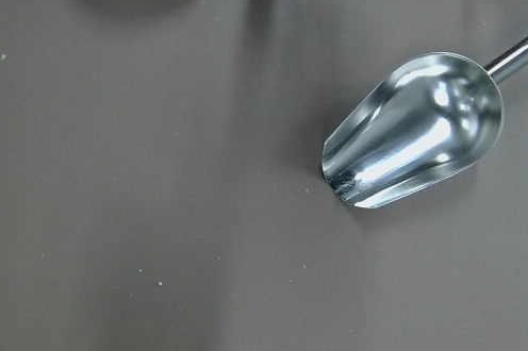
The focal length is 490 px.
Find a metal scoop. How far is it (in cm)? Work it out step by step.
Pixel: (430, 120)
Edge pixels: (435, 53), (484, 152)
Size in the image = √((484 - 435)² + (152 - 53)²) = 110 px
Physical size ≈ 8.8 cm
Depth = focal length · physical size / size in the image = 490 · 8.8 / 110 = 39.2 cm
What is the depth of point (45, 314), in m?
0.397
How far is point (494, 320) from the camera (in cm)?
39.4
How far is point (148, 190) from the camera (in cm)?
41.7
